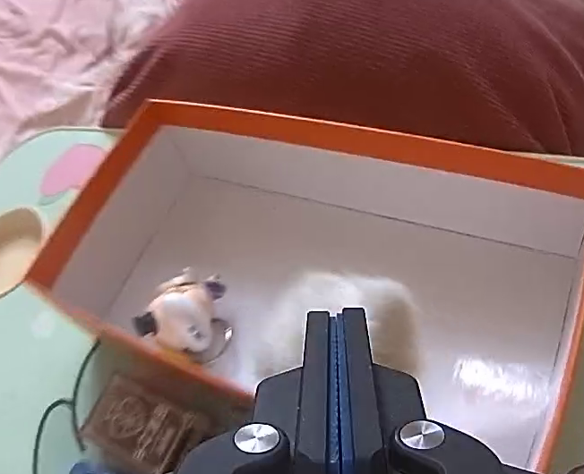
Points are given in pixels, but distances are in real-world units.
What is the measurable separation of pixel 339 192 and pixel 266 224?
1.87 inches

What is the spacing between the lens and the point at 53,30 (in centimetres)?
86.3

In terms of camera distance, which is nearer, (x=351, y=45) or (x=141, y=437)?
(x=141, y=437)

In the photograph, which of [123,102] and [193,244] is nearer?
[193,244]

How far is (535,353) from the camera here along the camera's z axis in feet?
0.758

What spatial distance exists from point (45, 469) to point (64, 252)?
0.398 feet

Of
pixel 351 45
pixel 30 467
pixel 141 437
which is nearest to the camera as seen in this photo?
pixel 141 437

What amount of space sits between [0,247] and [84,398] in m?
0.161

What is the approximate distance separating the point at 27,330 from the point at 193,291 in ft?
0.449

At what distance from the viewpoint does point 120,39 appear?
2.275 ft

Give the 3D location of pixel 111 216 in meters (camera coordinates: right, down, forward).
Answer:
(-0.100, -0.010, 0.296)

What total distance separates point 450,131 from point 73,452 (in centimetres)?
27.9

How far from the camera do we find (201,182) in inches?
13.40

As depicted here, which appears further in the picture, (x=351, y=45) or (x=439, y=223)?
(x=351, y=45)

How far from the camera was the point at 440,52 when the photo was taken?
0.305m

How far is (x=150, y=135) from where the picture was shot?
0.306 meters

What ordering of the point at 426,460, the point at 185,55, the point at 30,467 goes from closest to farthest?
the point at 426,460
the point at 30,467
the point at 185,55

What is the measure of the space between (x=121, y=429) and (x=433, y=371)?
0.489 ft

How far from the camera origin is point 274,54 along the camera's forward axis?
0.333 m

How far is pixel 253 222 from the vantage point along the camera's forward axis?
314mm

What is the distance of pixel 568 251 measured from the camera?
0.244 meters

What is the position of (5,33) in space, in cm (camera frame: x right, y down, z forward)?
(-57.4, -38.6, 93.3)

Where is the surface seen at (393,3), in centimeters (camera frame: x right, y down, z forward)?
(6.3, -14.7, 32.1)
